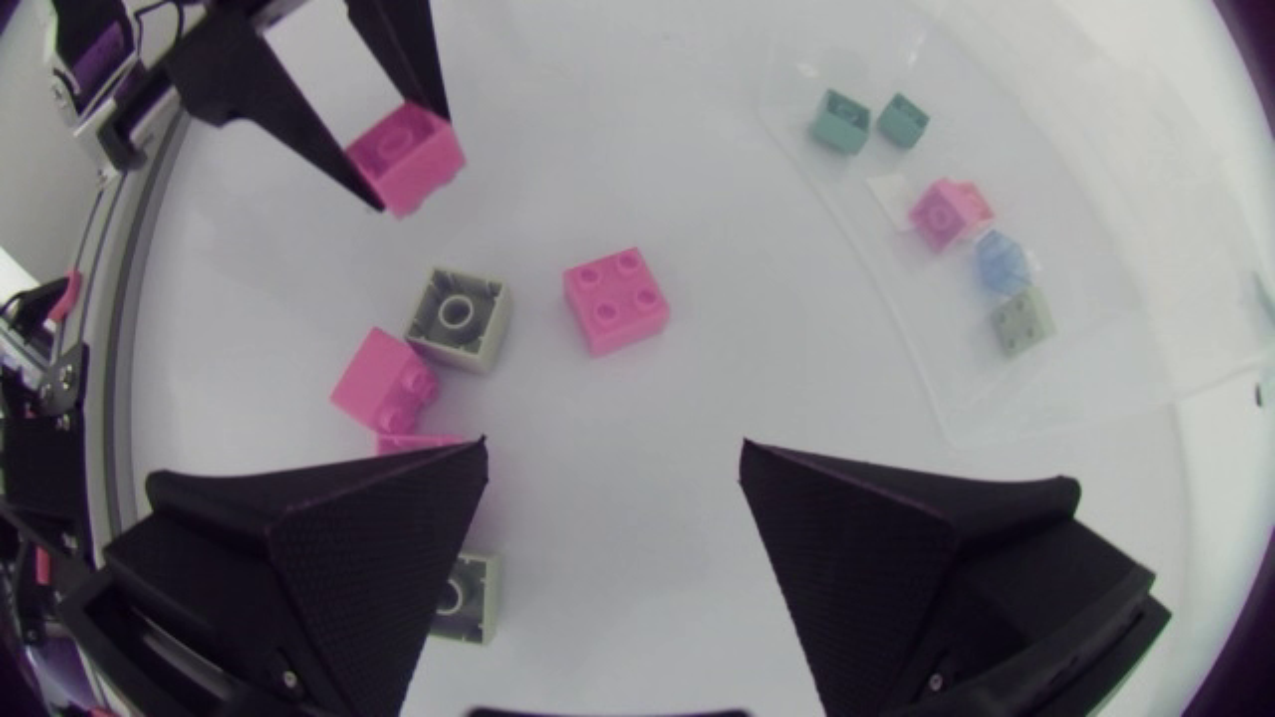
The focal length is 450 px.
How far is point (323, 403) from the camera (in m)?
0.160
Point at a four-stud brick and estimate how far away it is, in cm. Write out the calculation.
Pixel: (616, 299)
Edge pixels: (573, 318), (656, 282)
Size in pixels = √((656 − 573)² + (318 − 282)²) = 90 px
True size ≈ 3.4 cm
Distance from the camera = focal length × true size ÷ size in pixels = 450 × 3.4 ÷ 90 = 17.0 cm
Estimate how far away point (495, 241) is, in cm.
19.6
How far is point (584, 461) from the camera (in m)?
0.163
